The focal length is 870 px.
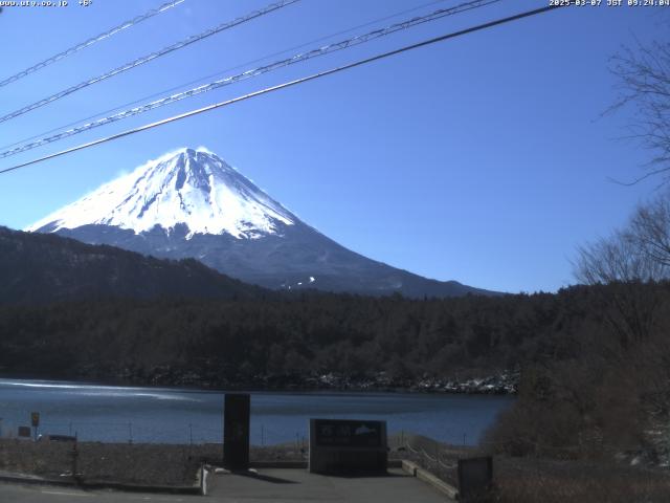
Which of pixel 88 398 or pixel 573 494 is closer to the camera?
pixel 573 494

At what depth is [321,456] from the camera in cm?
1956

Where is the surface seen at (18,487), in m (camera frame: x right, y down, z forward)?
(-5.91, 4.41, 16.20)

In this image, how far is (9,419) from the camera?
54.8 metres

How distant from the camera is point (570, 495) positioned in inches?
573

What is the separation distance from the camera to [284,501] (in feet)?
50.3

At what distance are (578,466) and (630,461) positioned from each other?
853 cm

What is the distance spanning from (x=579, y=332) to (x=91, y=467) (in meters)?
50.5

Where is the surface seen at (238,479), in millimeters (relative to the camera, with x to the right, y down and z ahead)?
(-2020, 4750, 18109)

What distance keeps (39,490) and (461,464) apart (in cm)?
770

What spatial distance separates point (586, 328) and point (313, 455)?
4041 centimetres

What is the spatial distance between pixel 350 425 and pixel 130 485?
5293 millimetres

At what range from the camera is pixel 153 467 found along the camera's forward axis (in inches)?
756

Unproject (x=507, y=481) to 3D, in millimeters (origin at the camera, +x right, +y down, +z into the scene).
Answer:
(3208, 4281, 16172)

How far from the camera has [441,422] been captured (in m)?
62.8

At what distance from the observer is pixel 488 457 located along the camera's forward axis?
14.8 metres

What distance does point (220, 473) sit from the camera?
19062mm

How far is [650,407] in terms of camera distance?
30703 millimetres

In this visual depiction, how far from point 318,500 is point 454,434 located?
38722 millimetres

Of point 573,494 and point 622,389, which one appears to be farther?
point 622,389

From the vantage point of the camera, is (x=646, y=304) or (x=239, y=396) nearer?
(x=239, y=396)

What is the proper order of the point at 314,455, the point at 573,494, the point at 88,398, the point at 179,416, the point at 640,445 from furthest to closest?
the point at 88,398, the point at 179,416, the point at 640,445, the point at 314,455, the point at 573,494

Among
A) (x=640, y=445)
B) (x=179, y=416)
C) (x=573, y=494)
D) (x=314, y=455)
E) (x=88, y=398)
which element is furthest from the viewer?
(x=88, y=398)
